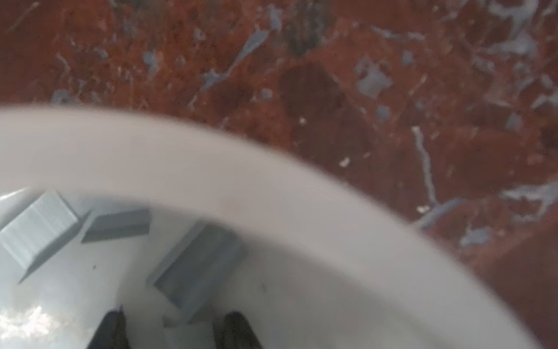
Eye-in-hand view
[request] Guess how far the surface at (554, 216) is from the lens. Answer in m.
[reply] 0.122
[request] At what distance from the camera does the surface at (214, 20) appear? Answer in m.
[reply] 0.085
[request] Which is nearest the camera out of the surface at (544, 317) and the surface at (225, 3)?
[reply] surface at (225, 3)
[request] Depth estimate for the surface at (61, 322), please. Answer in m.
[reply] 0.092
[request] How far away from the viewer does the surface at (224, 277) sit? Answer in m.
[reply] 0.098
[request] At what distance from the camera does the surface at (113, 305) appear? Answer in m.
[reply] 0.094
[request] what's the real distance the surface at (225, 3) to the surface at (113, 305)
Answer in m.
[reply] 0.077
